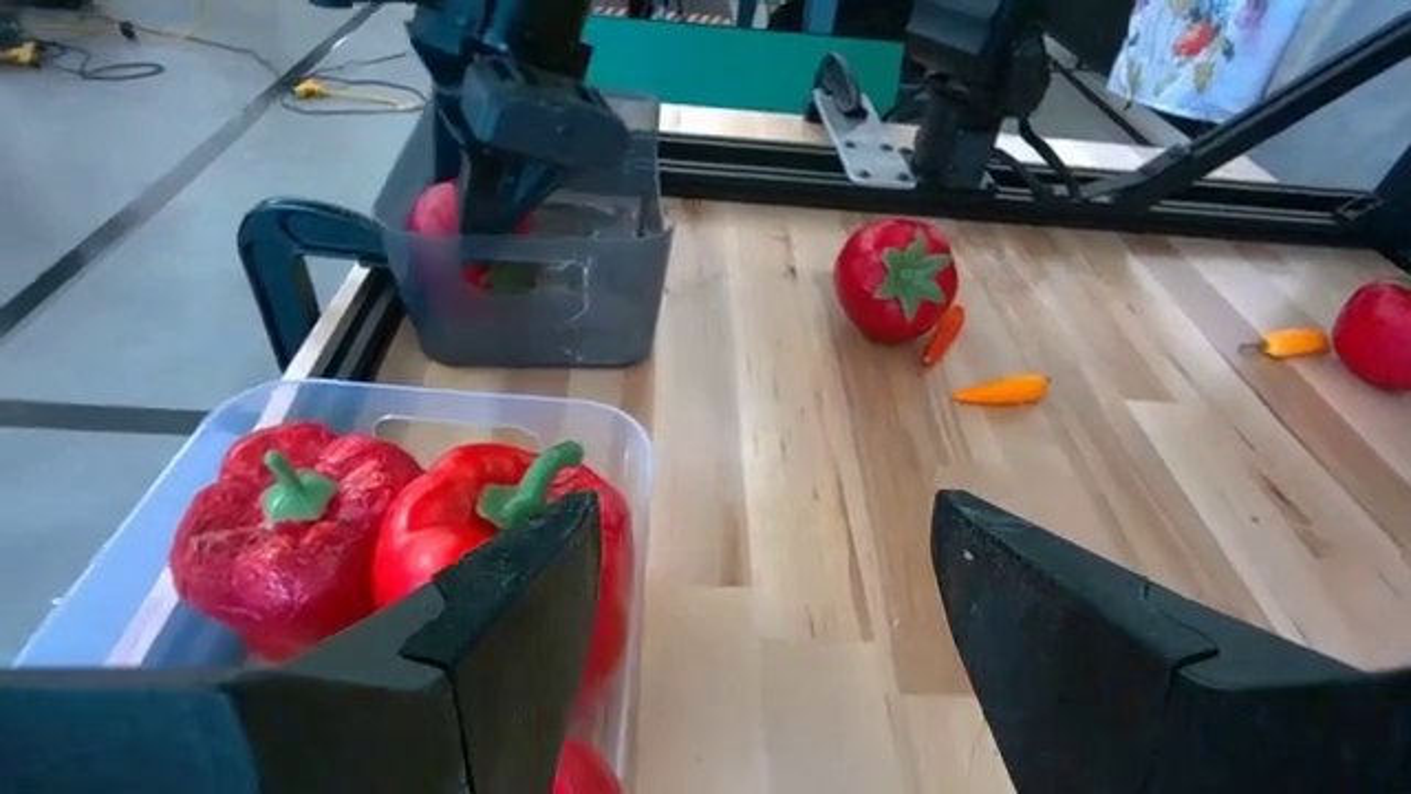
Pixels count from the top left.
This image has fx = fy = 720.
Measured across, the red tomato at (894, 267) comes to 63mm.
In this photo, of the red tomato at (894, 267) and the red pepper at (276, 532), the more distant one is the red tomato.
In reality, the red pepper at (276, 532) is 55mm wide.
